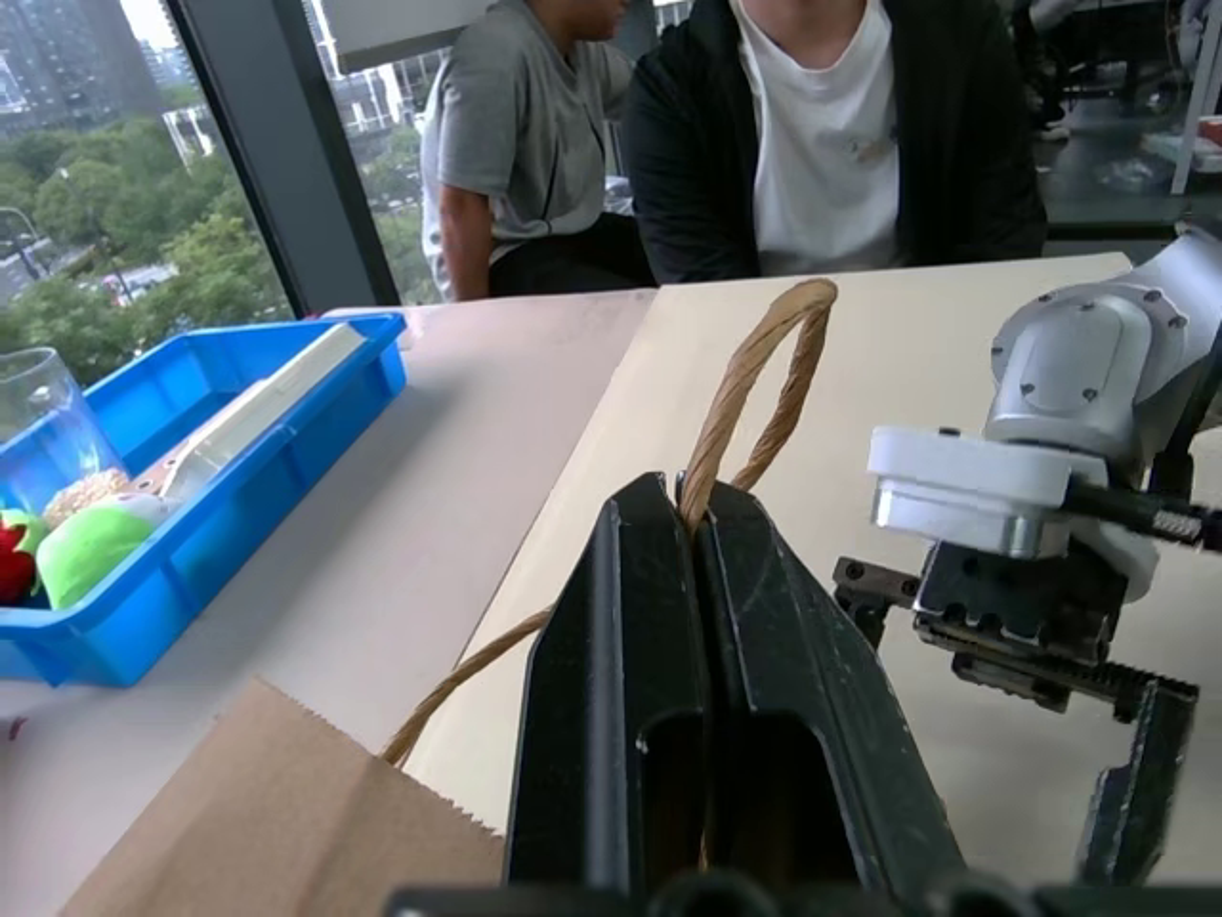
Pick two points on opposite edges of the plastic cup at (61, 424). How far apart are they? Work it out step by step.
Actual size ≈ 8.1 cm
Endpoints: (61, 362), (61, 491)
Size in the image = 491 - 362 = 129 px
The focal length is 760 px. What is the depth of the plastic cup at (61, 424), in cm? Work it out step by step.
Depth = focal length × actual size / size in the image = 760 × 8.1 / 129 = 47.7 cm
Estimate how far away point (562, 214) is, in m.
1.234
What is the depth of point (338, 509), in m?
0.481
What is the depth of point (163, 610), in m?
0.393
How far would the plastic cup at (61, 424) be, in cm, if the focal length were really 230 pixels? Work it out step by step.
Depth = focal length × actual size / size in the image = 230 × 8.1 / 129 = 14.4 cm
